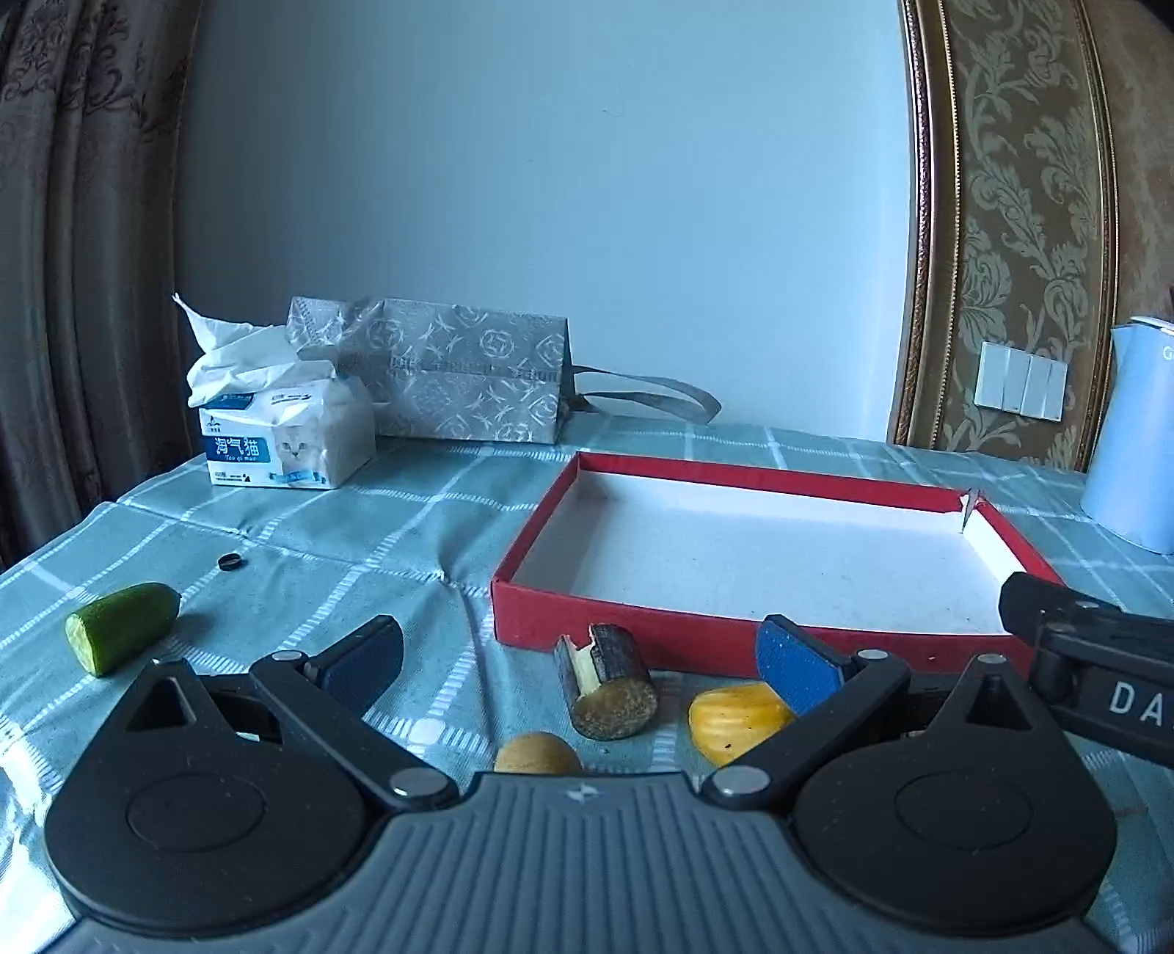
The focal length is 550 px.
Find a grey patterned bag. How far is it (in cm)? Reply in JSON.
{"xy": [454, 372], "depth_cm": 50.2}
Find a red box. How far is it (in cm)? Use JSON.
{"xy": [682, 555], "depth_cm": 32.9}
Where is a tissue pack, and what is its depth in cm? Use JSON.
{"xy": [303, 435], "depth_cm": 37.8}
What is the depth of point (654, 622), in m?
0.220
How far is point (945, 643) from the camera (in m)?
0.195
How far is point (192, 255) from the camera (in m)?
0.800
